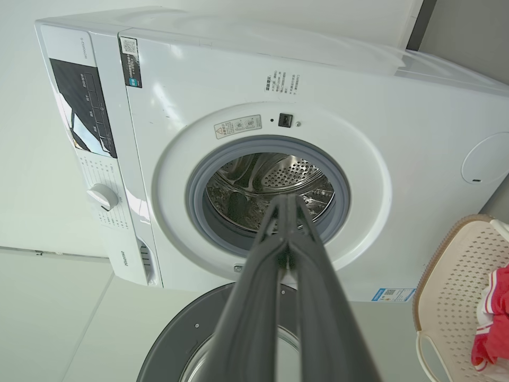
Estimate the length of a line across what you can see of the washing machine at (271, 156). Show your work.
Actual size ≈ 81.3 cm
Opposite edges: (70, 142), (507, 173)
Size in pixels = √((507 - 70)² + (173 - 142)²) = 438 px
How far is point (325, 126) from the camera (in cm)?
44.3
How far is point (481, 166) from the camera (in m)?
0.485
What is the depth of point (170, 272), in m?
0.658
